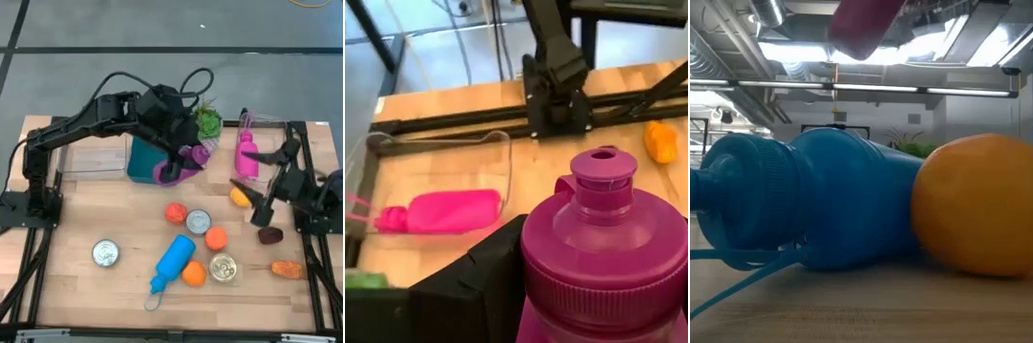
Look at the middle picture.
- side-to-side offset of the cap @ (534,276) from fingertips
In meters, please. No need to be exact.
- Looks like 0.02m to the left.
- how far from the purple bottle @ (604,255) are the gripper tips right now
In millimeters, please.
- roughly 20mm
